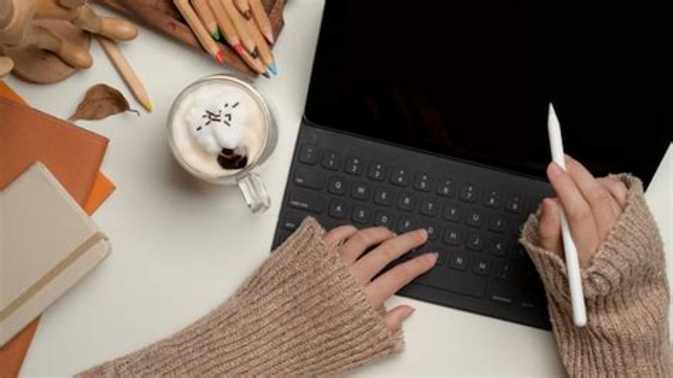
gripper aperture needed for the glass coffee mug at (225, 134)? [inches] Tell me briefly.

The glass coffee mug at (225, 134) measures 3.1 inches across.

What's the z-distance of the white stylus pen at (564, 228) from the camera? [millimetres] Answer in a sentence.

The depth of the white stylus pen at (564, 228) is 874 millimetres.

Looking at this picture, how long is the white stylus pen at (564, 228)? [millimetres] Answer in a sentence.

The true length of the white stylus pen at (564, 228), not its pixel size, is 162 millimetres.

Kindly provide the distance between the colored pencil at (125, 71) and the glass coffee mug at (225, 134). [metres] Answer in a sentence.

The colored pencil at (125, 71) and the glass coffee mug at (225, 134) are 0.144 metres apart.

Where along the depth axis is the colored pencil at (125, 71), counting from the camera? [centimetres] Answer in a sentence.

The colored pencil at (125, 71) lies at roughly 94.3 centimetres from the camera.

